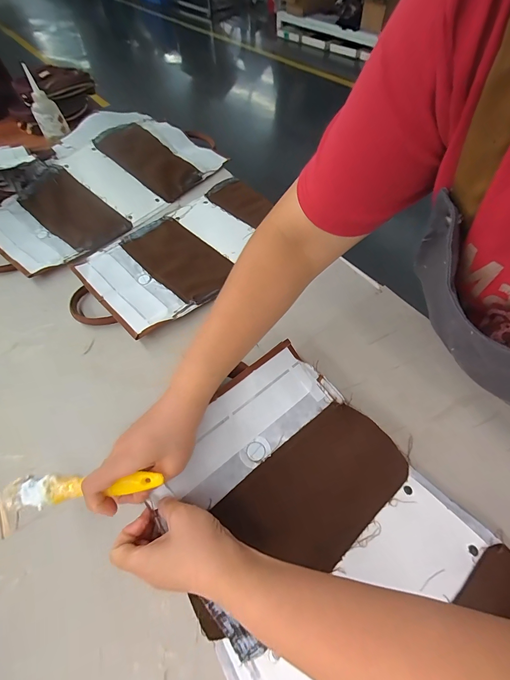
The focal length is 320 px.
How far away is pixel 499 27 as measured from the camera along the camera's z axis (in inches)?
5.91

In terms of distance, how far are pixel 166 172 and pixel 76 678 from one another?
799mm

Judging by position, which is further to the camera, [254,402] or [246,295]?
[254,402]

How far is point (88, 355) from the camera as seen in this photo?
18.87 inches

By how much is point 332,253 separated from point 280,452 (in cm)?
22.6

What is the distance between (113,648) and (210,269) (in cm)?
48.6

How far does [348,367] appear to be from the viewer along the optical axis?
0.46 meters

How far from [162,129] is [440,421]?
0.86m

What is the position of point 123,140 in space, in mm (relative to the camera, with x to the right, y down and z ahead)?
(-294, -445, 707)

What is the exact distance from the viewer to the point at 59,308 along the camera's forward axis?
1.755 ft

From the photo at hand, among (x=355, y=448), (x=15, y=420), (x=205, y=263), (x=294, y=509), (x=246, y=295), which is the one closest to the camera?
(x=246, y=295)

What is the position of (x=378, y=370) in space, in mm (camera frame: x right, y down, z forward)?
(174, 43, 449)

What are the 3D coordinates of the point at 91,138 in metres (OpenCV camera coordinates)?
(-0.375, -0.463, 0.727)

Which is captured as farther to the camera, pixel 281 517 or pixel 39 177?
pixel 39 177

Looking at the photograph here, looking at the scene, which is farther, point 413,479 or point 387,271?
point 387,271

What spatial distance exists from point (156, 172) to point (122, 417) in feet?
1.79

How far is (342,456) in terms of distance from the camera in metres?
0.37

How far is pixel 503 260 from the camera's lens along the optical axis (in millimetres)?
200

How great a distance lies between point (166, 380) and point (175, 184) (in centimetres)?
48.1

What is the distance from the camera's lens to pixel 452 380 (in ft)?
1.39

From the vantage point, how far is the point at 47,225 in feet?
2.11

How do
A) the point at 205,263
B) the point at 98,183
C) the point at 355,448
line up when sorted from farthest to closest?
1. the point at 98,183
2. the point at 205,263
3. the point at 355,448

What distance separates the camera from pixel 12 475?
380 mm
